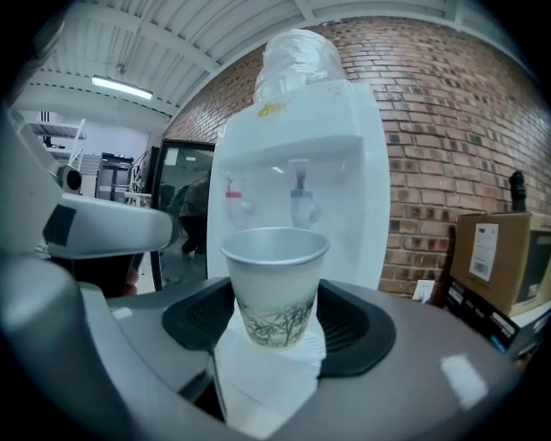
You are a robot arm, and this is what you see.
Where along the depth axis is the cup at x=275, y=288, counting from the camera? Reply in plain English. Measured from the camera, the cup at x=275, y=288 is 2.3 in away.
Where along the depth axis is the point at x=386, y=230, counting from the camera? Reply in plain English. Measured from the camera, the point at x=386, y=230 is 4.2 in away.
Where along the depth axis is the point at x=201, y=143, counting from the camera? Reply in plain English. Measured from the camera, the point at x=201, y=143 is 24.7 in away.
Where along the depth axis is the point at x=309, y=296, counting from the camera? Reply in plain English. Measured from the camera, the point at x=309, y=296 is 2.7 in away.
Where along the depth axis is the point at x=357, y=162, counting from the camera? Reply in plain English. Measured from the camera, the point at x=357, y=162 is 4.7 in away.
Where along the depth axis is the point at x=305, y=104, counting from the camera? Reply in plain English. Measured from the camera, the point at x=305, y=104 is 5.5 in away.
